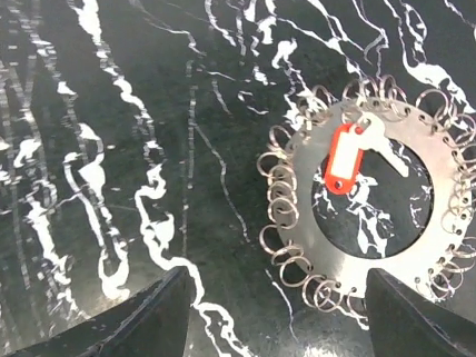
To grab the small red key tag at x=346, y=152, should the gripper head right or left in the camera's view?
right
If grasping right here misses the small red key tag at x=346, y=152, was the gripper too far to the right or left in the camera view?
left
